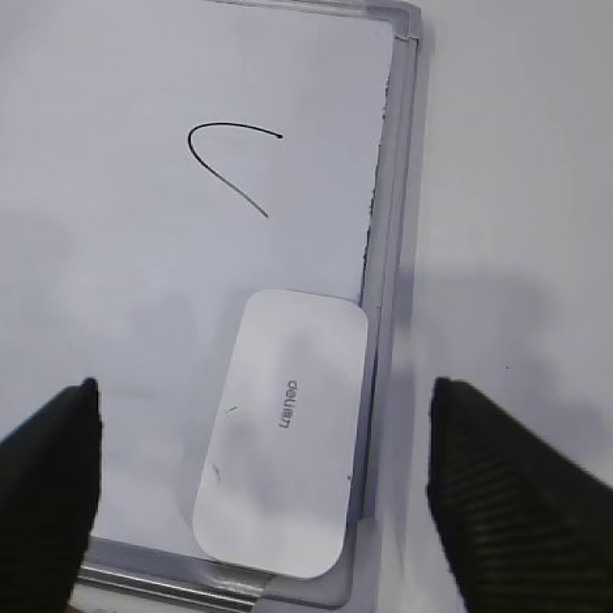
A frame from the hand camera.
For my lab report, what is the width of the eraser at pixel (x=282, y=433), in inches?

2.5 in

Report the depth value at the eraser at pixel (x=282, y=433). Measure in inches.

10.7 in

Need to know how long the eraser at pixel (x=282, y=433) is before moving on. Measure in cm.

13.0 cm

